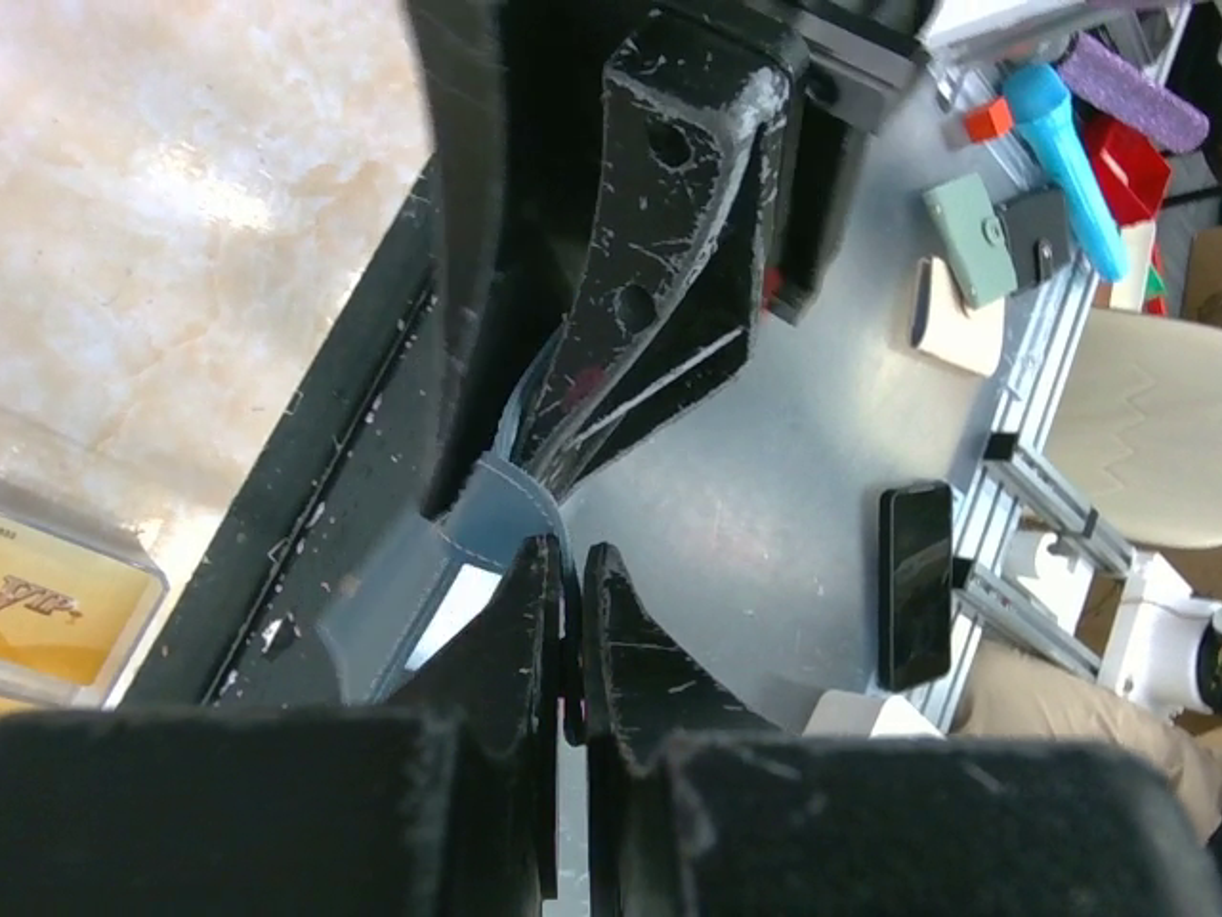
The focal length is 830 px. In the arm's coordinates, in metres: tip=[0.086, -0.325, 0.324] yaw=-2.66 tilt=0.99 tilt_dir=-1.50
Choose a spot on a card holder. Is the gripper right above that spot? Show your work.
Card holder: pixel (405, 593)
Going straight down, the gripper lands at: (243, 497)
Error right in the picture: about -0.018 m (measured parallel to the ground, though from here the point appears right of the landing spot)
Error up in the picture: about -0.008 m
Picture right, in the arm's axes = (cos(yaw), sin(yaw)) = (cos(-2.66), sin(-2.66)) = (-0.886, -0.463)
Picture up, in the arm's axes = (-sin(yaw), cos(yaw)) = (0.463, -0.886)
Move = error right * picture right + error up * picture up = -0.018 * (-0.886, -0.463) + (-0.008) * (0.463, -0.886) = (0.012, 0.015) m
Goal = tip + move = (0.086, -0.325) + (0.012, 0.015) = (0.098, -0.310) m
Length of the move = sqrt(0.012^2 + 0.015^2) = 0.019 m
Lined up (within 0.02 m)? 0.019 < 0.02, so yes
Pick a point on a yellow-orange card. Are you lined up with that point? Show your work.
Yellow-orange card: pixel (16, 593)
Going straight down, the gripper lands at: (243, 497)
Error right in the picture: about -0.096 m
Error up in the picture: about -0.037 m
Picture right, in the arm's axes = (cos(yaw), sin(yaw)) = (cos(-2.66), sin(-2.66)) = (-0.886, -0.463)
Picture up, in the arm's axes = (-sin(yaw), cos(yaw)) = (0.463, -0.886)
Move = error right * picture right + error up * picture up = -0.096 * (-0.886, -0.463) + (-0.037) * (0.463, -0.886) = (0.068, 0.077) m
Goal = tip + move = (0.086, -0.325) + (0.068, 0.077) = (0.154, -0.248) m
Length of the move = sqrt(0.068^2 + 0.077^2) = 0.103 m
Lined up (within 0.02 m)? 0.103 >= 0.02, so no
